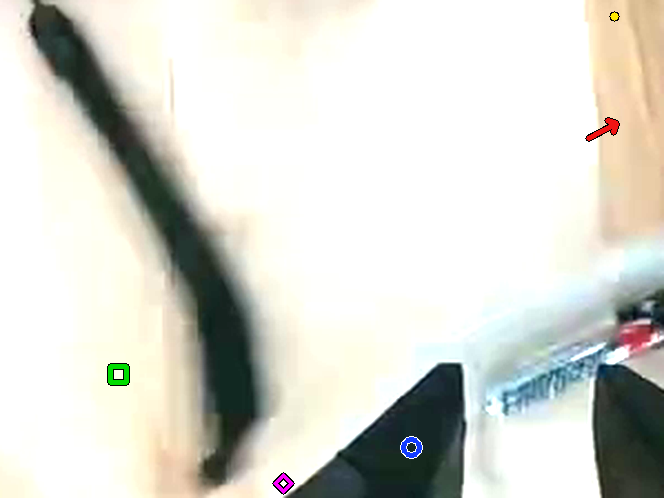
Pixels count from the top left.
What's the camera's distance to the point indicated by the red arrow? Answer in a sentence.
Along the camera's viewing axis, the point indicated by the red arrow is 14.0 centimeters out.
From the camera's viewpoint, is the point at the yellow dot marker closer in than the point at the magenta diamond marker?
yes
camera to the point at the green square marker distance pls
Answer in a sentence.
The camera's distance to the point at the green square marker comes out to 18.4 centimeters.
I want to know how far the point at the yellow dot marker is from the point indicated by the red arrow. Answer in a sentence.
The vector from the point at the yellow dot marker to the point indicated by the red arrow has a length of 2.2 centimeters.
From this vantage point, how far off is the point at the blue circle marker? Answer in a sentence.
The z-distance from the camera to the point at the blue circle marker is 7.6 centimeters.
